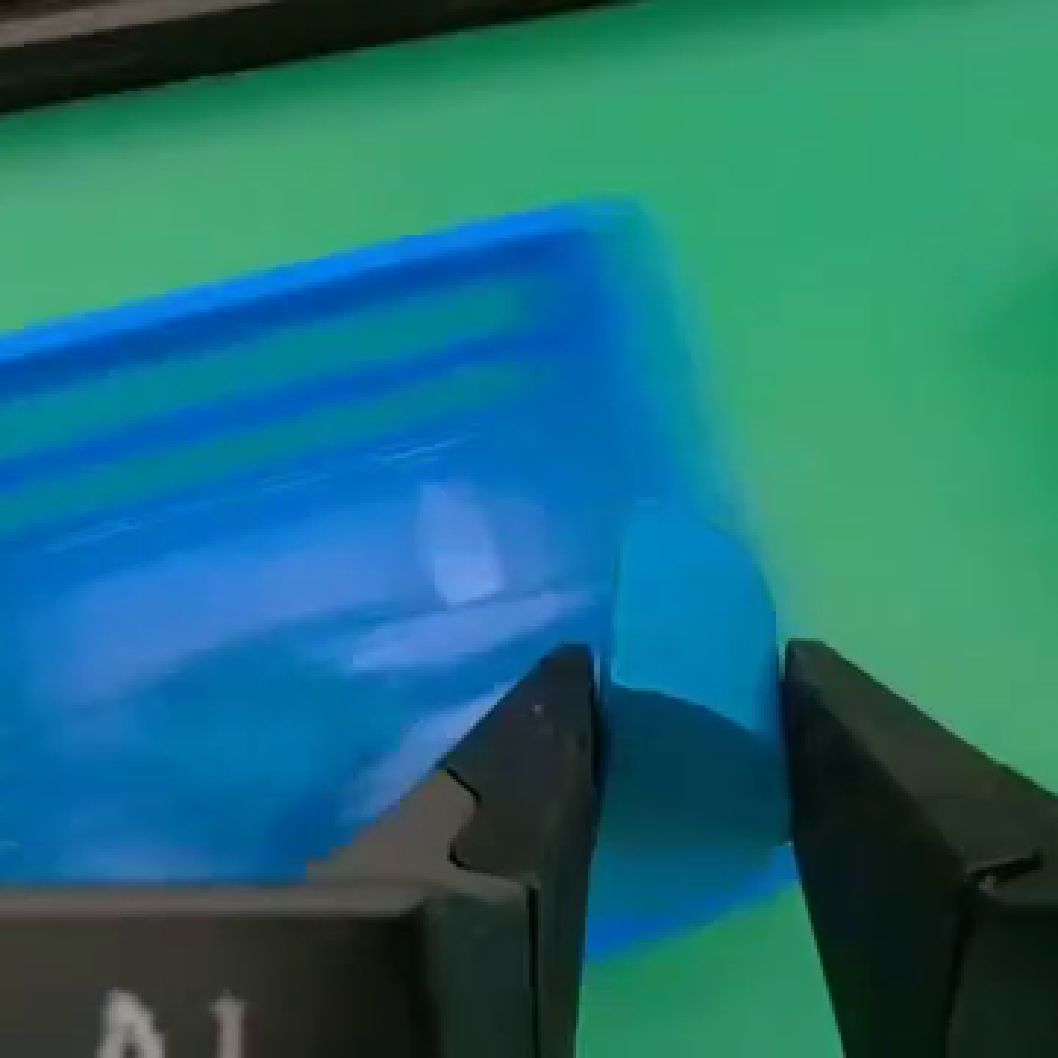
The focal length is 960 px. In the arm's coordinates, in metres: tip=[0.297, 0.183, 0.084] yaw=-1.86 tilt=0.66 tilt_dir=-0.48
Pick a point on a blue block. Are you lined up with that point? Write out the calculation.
Blue block: at (695, 683)
Where the gripper would land, going straight down: (683, 702)
Error right in the picture: about -0.004 m
Error up in the picture: about -0.001 m
Picture right, in the arm's axes = (cos(yaw), sin(yaw)) = (cos(-1.86), sin(-1.86)) = (-0.285, -0.958)
Picture up, in the arm's axes = (-sin(yaw), cos(yaw)) = (0.958, -0.285)
Move = error right * picture right + error up * picture up = -0.004 * (-0.285, -0.958) + (-0.001) * (0.958, -0.285) = (0.000, 0.004) m
Goal = tip + move = (0.297, 0.183) + (0.000, 0.004) = (0.297, 0.187) m
Length of the move = sqrt(0.000^2 + 0.004^2) = 0.004 m
Lined up (within 0.02 m)? 0.004 < 0.02, so yes
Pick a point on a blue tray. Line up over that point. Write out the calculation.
Blue tray: at (151, 559)
Where the gripper would land, going straight down: (683, 702)
Error right in the picture: about -0.089 m
Error up in the picture: about 0.038 m
Picture right, in the arm's axes = (cos(yaw), sin(yaw)) = (cos(-1.86), sin(-1.86)) = (-0.285, -0.958)
Picture up, in the arm's axes = (-sin(yaw), cos(yaw)) = (0.958, -0.285)
Move = error right * picture right + error up * picture up = -0.089 * (-0.285, -0.958) + 0.038 * (0.958, -0.285) = (0.062, 0.074) m
Goal = tip + move = (0.297, 0.183) + (0.062, 0.074) = (0.359, 0.257) m
Length of the move = sqrt(0.062^2 + 0.074^2) = 0.097 m
Lined up before the move (within 0.02 m)? 0.097 >= 0.02, so no
